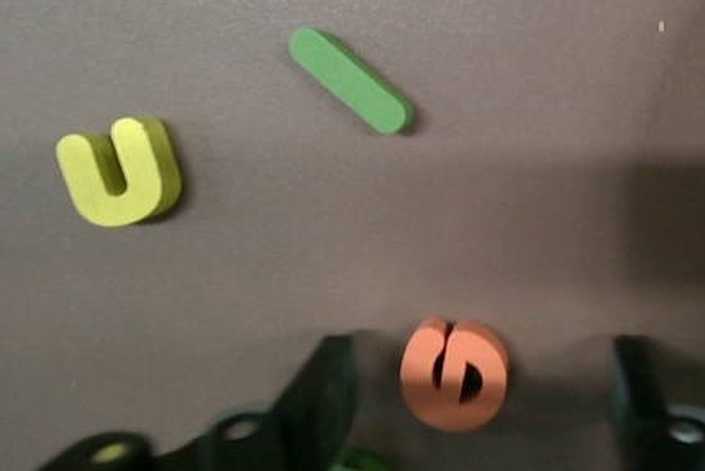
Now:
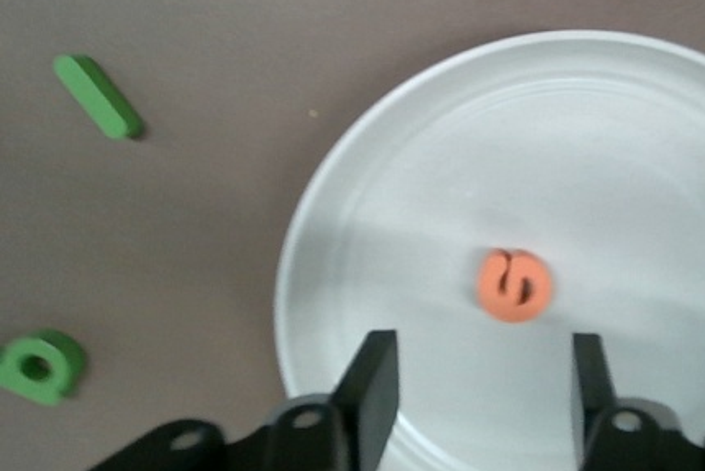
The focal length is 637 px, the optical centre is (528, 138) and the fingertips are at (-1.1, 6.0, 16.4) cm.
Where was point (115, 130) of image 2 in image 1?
[389, 121]
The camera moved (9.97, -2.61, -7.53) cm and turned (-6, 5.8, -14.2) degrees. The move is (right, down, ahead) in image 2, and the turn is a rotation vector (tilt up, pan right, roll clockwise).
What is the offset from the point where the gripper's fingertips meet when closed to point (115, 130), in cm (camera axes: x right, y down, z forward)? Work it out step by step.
Same point in image 1: (389, 121)
Lens distortion: small
With the camera's turn undone = (389, 121) rotated by (6, -5.8, 14.2) degrees = (336, 10)
Parallax in x = 336 − 115 = 221 px
Pixels from centre = 336 − 528 = -192 px
Depth = (focal length × move right − pixels from centre × move ahead) / parallax = (637 × 9.97 − (-192) × (-7.53)) / 221 = (6350.89 − 1445.76) / 221 = 4905.13 / 221 = 22.2 cm
Right of the camera ≈ -14.6 cm
Down from the camera ≈ -0.3 cm
Offset = (right, down, depth) − fingertips = (-14.6, -0.3, 22.2) − (-1.1, 6.0, 16.4) = (-13.5, -6.3, 5.8) cm
Is that point where the fingertips would close? no
